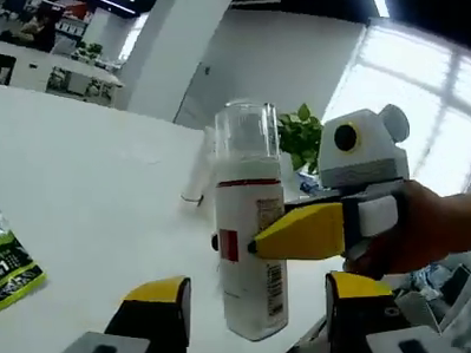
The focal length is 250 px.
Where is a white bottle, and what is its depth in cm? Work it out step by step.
Pixel: (247, 148)
Edge pixels: (216, 222), (274, 220)
Span in the image = √((274 - 216)² + (222 - 220)²) = 58 px
Real span ≈ 2.7 cm
Depth = focal length · real span / span in the image = 250 · 2.7 / 58 = 11.6 cm
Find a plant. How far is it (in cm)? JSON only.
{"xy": [299, 130], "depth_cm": 116.0}
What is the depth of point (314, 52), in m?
2.782
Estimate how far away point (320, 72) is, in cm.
273.4
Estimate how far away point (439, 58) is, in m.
1.949
